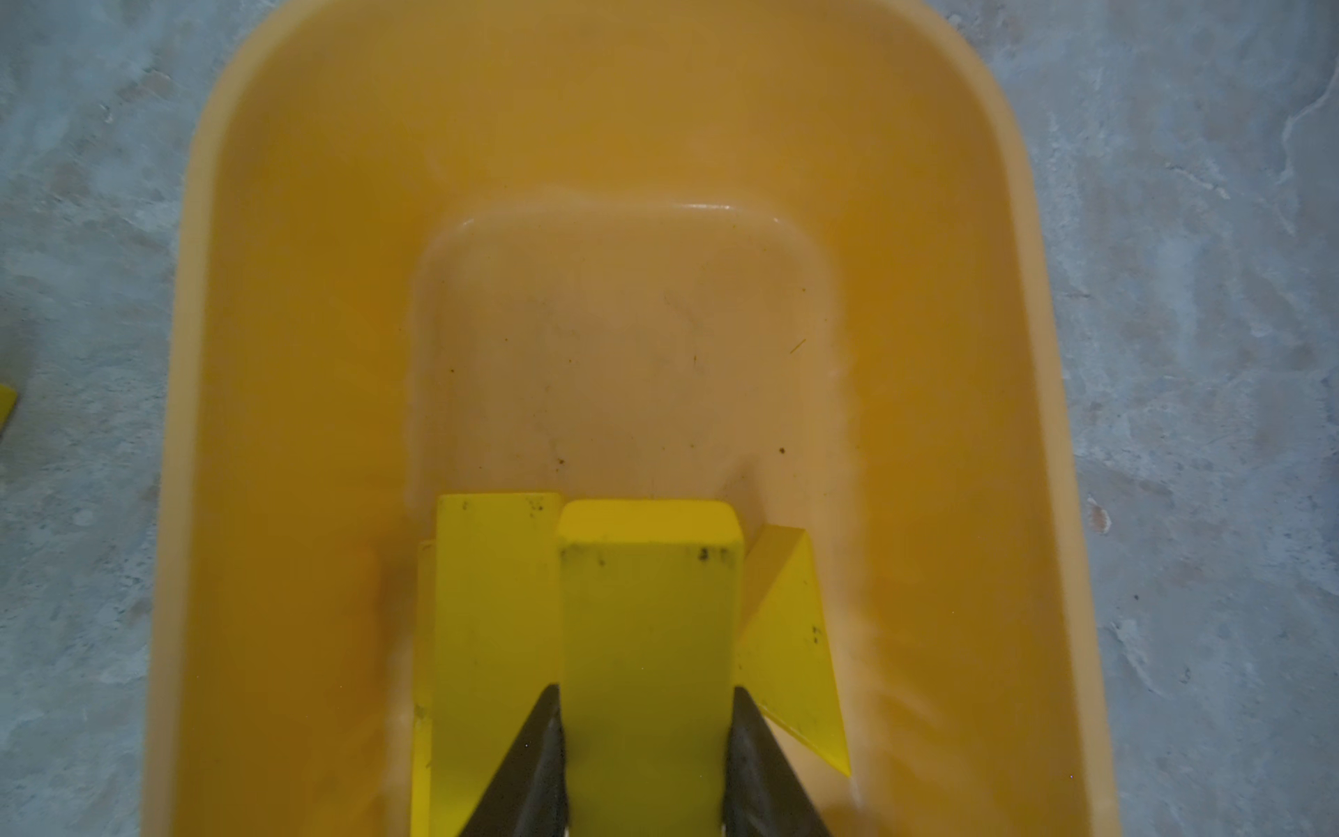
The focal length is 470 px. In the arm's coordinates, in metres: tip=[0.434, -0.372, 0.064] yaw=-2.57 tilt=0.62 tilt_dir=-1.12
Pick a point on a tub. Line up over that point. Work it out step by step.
Tub: pixel (239, 363)
Spot straight below the gripper: (651, 702)
Gap right in the image ≈ -0.078 m
Gap up in the image ≈ 0.062 m
Image right, in the arm's axes = (cos(yaw), sin(yaw)) = (cos(-2.57), sin(-2.57)) = (-0.841, -0.541)
Image up, in the arm's axes = (-sin(yaw), cos(yaw)) = (0.541, -0.841)
Move = gap right × image right + gap up × image up = -0.078 × (-0.841, -0.541) + 0.062 × (0.541, -0.841) = (0.099, -0.010) m
Goal = tip + move = (0.434, -0.372) + (0.099, -0.010) = (0.533, -0.382) m
Length of the move = √(0.099² + (-0.010)²) = 0.100 m
Already lined up (within 0.02 m)? 0.100 ≥ 0.02, so no
